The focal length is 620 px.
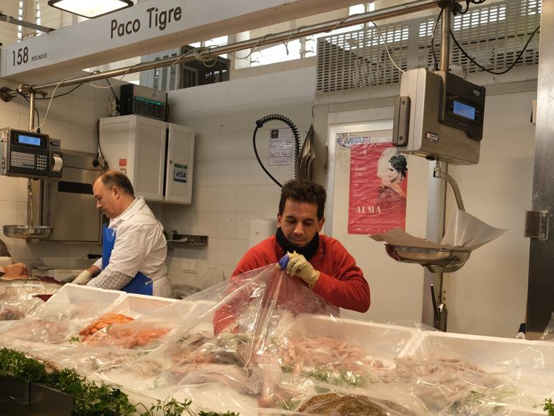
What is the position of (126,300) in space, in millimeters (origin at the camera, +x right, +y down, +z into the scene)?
(-755, 463, 3092)

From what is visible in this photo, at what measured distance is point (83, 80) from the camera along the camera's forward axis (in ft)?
17.0

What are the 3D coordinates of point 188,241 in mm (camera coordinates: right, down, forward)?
(-929, 350, 6460)

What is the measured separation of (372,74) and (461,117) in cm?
162

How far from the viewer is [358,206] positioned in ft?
14.9

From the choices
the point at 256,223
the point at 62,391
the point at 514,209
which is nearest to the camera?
the point at 62,391

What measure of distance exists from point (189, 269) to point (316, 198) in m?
3.91

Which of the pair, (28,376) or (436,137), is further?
(436,137)

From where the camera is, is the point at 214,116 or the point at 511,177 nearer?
the point at 511,177

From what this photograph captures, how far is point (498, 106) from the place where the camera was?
3.97m

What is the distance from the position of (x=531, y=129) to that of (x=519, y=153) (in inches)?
6.4

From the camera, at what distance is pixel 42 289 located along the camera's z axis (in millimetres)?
3952

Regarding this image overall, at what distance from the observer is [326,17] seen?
7.73 m

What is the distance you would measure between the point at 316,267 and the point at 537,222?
1007 millimetres

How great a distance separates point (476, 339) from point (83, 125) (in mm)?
5055

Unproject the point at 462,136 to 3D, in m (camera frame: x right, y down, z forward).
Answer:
(0.91, -0.35, 3.03)

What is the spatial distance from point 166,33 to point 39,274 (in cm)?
290

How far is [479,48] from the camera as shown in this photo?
13.3ft

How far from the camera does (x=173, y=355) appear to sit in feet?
7.18

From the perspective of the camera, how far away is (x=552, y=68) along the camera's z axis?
2.53m

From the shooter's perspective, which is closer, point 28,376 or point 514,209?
point 28,376

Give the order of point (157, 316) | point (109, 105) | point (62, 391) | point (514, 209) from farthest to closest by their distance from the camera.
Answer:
point (109, 105), point (514, 209), point (157, 316), point (62, 391)

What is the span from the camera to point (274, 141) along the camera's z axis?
584 centimetres
